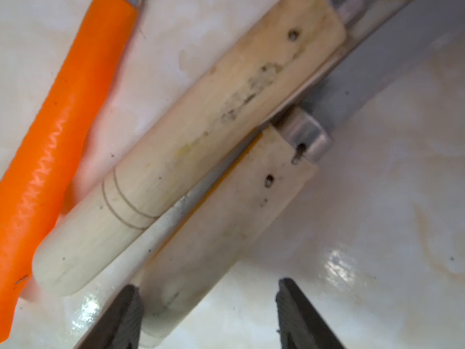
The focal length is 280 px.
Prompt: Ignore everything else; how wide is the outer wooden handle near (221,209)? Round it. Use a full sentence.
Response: The outer wooden handle near (221,209) has a width of 2 centimetres.

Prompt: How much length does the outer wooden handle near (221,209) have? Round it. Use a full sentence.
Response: At full length, the outer wooden handle near (221,209) measures close to 7 centimetres.

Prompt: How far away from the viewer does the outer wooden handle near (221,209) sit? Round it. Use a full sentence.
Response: The photo places the outer wooden handle near (221,209) at a depth of 9 centimetres.

